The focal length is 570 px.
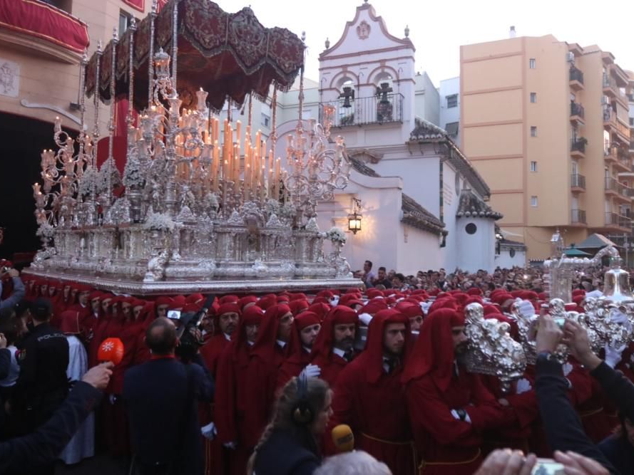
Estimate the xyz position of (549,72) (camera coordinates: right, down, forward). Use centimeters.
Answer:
(1427, -1011, 3486)

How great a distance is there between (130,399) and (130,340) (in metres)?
2.55

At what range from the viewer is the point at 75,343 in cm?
608

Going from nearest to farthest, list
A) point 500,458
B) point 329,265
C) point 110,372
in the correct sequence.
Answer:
point 500,458 → point 110,372 → point 329,265

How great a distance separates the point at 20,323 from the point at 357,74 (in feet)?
55.8

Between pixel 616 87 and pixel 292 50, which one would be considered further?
pixel 616 87

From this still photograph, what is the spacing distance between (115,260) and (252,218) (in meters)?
2.43

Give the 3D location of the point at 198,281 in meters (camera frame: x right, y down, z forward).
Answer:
(-1.77, 0.66, 8.59)

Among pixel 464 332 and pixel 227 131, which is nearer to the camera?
pixel 464 332

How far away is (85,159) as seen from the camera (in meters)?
14.0

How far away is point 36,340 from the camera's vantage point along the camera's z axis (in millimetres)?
4282

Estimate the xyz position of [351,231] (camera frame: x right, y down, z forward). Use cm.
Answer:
(97, -18, 1613)

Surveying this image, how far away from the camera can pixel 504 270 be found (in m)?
17.7

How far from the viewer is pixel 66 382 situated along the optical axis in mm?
4384

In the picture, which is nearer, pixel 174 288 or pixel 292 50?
pixel 174 288

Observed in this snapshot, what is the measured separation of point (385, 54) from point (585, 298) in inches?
626

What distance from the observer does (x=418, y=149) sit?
63.6ft

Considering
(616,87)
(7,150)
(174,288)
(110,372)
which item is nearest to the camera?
(110,372)

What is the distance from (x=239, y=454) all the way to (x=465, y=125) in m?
33.9

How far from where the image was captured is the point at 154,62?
10.4m

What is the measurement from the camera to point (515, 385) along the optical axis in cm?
378

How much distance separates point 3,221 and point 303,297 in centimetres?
1510

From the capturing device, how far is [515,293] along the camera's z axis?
6.40 metres
